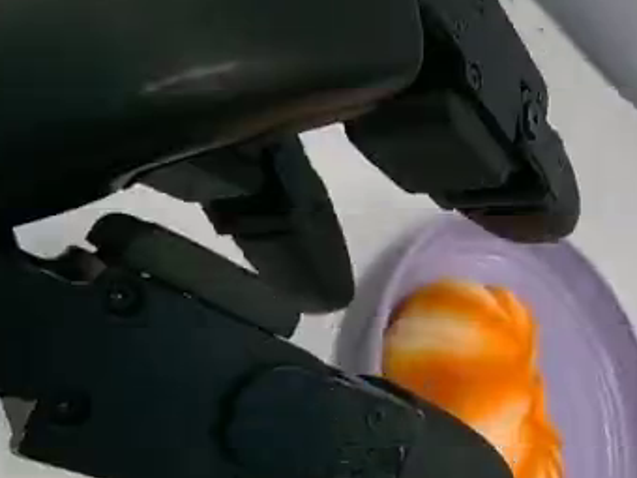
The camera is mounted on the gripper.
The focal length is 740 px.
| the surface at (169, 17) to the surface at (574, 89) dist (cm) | 45.3 |
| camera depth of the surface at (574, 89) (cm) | 47.6 |
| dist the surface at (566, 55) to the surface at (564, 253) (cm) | 18.1 |
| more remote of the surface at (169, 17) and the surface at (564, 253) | surface at (564, 253) |
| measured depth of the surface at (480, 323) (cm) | 29.8 |
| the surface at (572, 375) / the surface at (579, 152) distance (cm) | 15.7 |
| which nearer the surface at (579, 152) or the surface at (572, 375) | surface at (572, 375) |
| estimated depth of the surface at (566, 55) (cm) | 48.7 |
